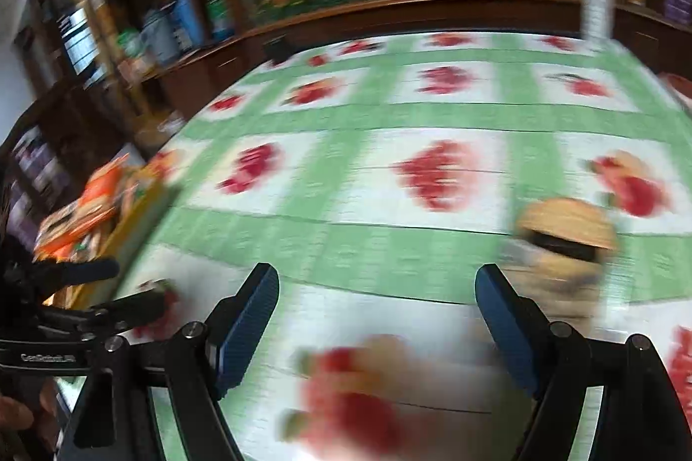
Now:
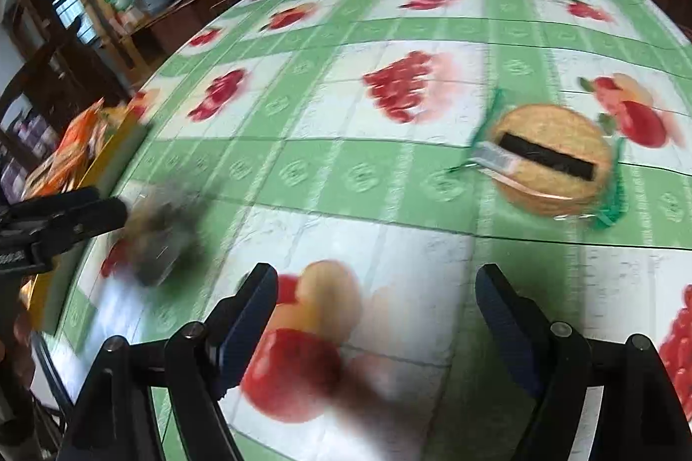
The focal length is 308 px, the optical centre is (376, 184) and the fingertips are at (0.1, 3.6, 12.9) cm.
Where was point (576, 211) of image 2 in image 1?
[586, 284]
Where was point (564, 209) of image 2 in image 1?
[576, 283]
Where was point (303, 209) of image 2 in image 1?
[357, 290]
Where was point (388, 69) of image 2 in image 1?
[418, 158]
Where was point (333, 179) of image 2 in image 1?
[381, 263]
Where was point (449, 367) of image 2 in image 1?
[489, 413]
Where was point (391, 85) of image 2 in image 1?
[422, 175]
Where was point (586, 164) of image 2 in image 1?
[594, 248]
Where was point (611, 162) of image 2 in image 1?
[614, 239]
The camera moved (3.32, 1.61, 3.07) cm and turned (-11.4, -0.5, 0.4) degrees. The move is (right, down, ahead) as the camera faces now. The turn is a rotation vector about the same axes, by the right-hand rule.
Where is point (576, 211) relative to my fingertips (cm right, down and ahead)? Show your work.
Match in image 1: (586, 284)
Lens distortion: too large to triangulate
Depth by eye ≈ 13.7 cm
Right of the camera ≈ 10.5 cm
Down from the camera ≈ 1.4 cm
From the fingertips = (right, down, depth) - fingertips = (10.5, 1.4, 13.7) - (0.1, 3.6, 12.9) = (10.4, -2.2, 0.8) cm
Between the fingers? no
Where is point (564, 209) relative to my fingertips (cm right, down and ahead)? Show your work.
Match in image 1: (576, 283)
Lens distortion: too large to triangulate
Depth by eye ≈ 13.7 cm
Right of the camera ≈ 9.7 cm
Down from the camera ≈ 1.3 cm
From the fingertips = (right, down, depth) - fingertips = (9.7, 1.3, 13.7) - (0.1, 3.6, 12.9) = (9.6, -2.3, 0.8) cm
Between the fingers? no
